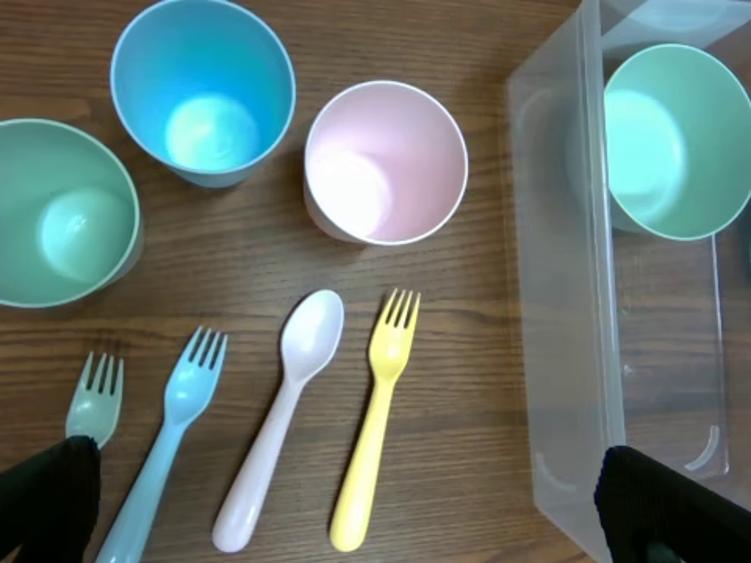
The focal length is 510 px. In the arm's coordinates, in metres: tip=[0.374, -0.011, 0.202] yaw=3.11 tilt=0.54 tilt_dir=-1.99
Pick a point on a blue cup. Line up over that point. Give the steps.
Blue cup: pixel (202, 72)
Going straight down, the gripper lands at: (271, 352)
Offset right in the image ≈ -0.042 m
Offset up in the image ≈ 0.151 m
Image right, in the arm's axes = (cos(yaw), sin(yaw)) = (cos(3.11), sin(3.11)) = (-1.000, 0.032)
Image up, in the arm's axes = (-sin(yaw), cos(yaw)) = (-0.032, -1.000)
Move = offset right * image right + offset up * image up = -0.042 * (-1.000, 0.032) + 0.151 * (-0.032, -1.000) = (0.037, -0.152) m
Target = tip + move = (0.374, -0.011) + (0.037, -0.152) = (0.411, -0.163) m
Length of the move = sqrt(0.037^2 + (-0.152)^2) = 0.156 m
Lined up already (within 0.02 m)? 0.156 >= 0.02, so no
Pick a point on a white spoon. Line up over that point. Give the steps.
White spoon: pixel (313, 329)
Going straight down, the gripper lands at: (271, 352)
Offset right in the image ≈ 0.024 m
Offset up in the image ≈ 0.014 m
Image right, in the arm's axes = (cos(yaw), sin(yaw)) = (cos(3.11), sin(3.11)) = (-1.000, 0.032)
Image up, in the arm's axes = (-sin(yaw), cos(yaw)) = (-0.032, -1.000)
Move = offset right * image right + offset up * image up = 0.024 * (-1.000, 0.032) + 0.014 * (-0.032, -1.000) = (-0.024, -0.013) m
Target = tip + move = (0.374, -0.011) + (-0.024, -0.013) = (0.350, -0.024) m
Length of the move = sqrt((-0.024)^2 + (-0.013)^2) = 0.027 m
Lined up already (within 0.02 m)? 0.027 >= 0.02, so no
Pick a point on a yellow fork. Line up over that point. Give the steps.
Yellow fork: pixel (398, 321)
Going straight down, the gripper lands at: (271, 352)
Offset right in the image ≈ 0.078 m
Offset up in the image ≈ 0.018 m
Image right, in the arm's axes = (cos(yaw), sin(yaw)) = (cos(3.11), sin(3.11)) = (-1.000, 0.032)
Image up, in the arm's axes = (-sin(yaw), cos(yaw)) = (-0.032, -1.000)
Move = offset right * image right + offset up * image up = 0.078 * (-1.000, 0.032) + 0.018 * (-0.032, -1.000) = (-0.079, -0.016) m
Target = tip + move = (0.374, -0.011) + (-0.079, -0.016) = (0.295, -0.027) m
Length of the move = sqrt((-0.079)^2 + (-0.016)^2) = 0.081 m
Lined up already (within 0.02 m)? 0.081 >= 0.02, so no
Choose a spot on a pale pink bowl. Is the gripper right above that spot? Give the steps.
Pale pink bowl: pixel (387, 157)
Going straight down, the gripper lands at: (271, 352)
Offset right in the image ≈ 0.062 m
Offset up in the image ≈ 0.115 m
Image right, in the arm's axes = (cos(yaw), sin(yaw)) = (cos(3.11), sin(3.11)) = (-1.000, 0.032)
Image up, in the arm's axes = (-sin(yaw), cos(yaw)) = (-0.032, -1.000)
Move = offset right * image right + offset up * image up = 0.062 * (-1.000, 0.032) + 0.115 * (-0.032, -1.000) = (-0.066, -0.113) m
Target = tip + move = (0.374, -0.011) + (-0.066, -0.113) = (0.308, -0.124) m
Length of the move = sqrt((-0.066)^2 + (-0.113)^2) = 0.131 m
Lined up (within 0.02 m)? 0.131 >= 0.02, so no
